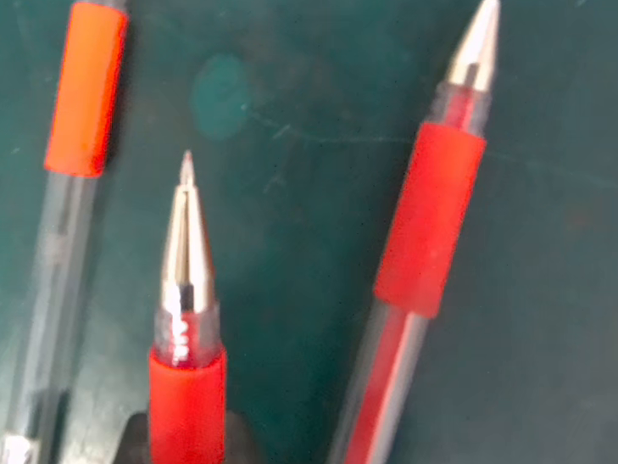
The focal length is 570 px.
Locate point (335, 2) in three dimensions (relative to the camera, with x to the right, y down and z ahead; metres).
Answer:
(0.005, -0.041, 0.107)

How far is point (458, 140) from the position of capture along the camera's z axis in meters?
0.10

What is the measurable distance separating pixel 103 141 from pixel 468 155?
0.07 metres

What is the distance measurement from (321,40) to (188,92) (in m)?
0.03

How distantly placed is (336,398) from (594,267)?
0.161ft

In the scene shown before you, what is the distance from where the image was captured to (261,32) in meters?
0.11

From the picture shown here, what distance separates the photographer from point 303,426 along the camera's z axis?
0.377ft

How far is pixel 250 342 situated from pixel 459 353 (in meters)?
0.04

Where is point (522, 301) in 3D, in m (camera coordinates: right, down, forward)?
(0.035, 0.010, 0.115)

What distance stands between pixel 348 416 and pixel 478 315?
28 mm

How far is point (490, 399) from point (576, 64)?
5.7cm

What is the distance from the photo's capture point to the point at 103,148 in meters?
0.10

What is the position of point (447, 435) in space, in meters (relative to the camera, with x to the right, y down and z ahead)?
(0.022, 0.032, 0.117)

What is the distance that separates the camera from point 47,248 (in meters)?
0.10

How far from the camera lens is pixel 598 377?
11.7cm

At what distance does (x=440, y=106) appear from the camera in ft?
0.35

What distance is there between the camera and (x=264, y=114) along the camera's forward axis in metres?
0.11

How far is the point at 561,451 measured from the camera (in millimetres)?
118
